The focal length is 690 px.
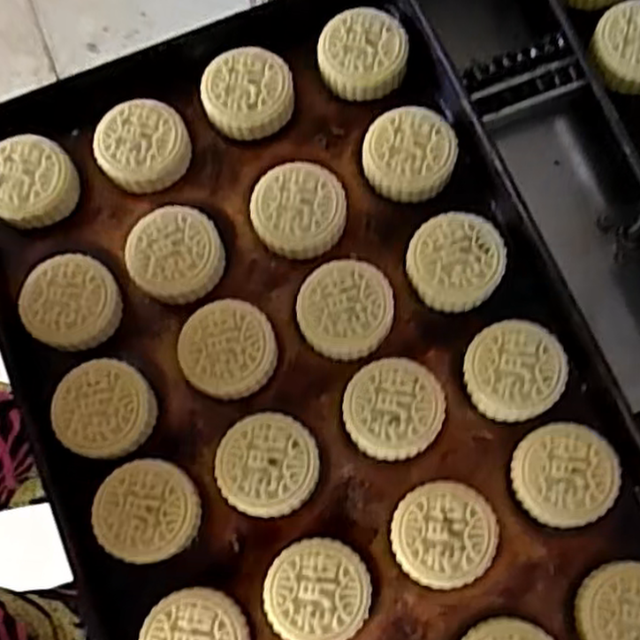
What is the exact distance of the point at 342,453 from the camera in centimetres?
50.1

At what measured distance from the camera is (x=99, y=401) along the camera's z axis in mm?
500

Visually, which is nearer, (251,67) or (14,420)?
(251,67)

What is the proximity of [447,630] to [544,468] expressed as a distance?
13.2 centimetres

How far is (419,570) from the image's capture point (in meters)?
0.450

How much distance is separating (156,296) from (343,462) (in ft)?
0.629

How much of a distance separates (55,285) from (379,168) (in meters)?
0.261

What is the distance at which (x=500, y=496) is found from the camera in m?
0.479

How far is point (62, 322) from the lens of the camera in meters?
0.524

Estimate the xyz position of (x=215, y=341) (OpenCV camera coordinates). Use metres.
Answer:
(-0.076, 0.017, 0.511)

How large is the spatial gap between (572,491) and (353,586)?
164mm

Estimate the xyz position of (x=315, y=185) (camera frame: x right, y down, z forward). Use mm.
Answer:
(-3, -100, 542)

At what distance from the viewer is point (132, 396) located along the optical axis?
0.502 meters

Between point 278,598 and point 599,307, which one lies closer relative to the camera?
point 278,598

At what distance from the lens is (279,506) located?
0.472 metres

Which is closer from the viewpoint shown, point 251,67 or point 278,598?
point 278,598

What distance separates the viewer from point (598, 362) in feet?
1.576

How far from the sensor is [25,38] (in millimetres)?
1511

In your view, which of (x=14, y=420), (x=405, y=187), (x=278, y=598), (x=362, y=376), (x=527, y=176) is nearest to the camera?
(x=278, y=598)

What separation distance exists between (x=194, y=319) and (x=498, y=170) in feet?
0.845

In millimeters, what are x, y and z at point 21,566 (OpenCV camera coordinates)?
(-396, 328, 904)

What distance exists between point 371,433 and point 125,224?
0.271 meters

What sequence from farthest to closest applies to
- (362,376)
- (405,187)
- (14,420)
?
(14,420), (405,187), (362,376)
